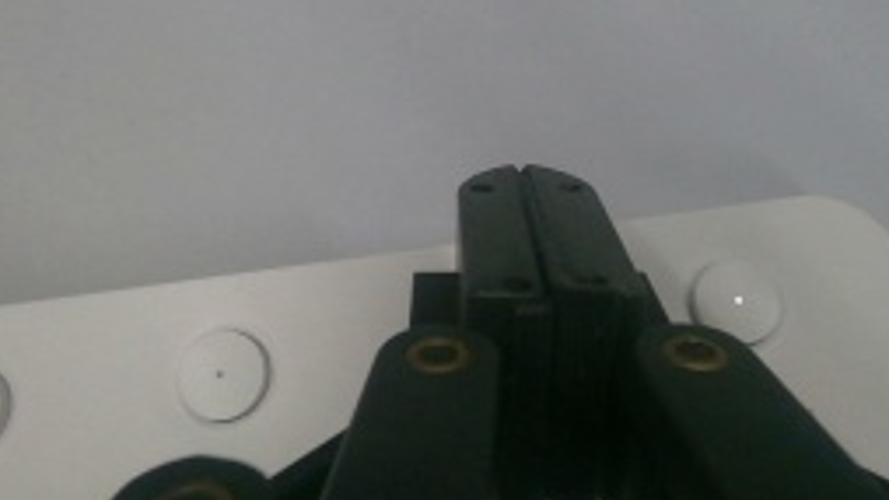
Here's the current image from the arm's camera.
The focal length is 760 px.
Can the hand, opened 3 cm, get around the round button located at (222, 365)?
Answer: yes
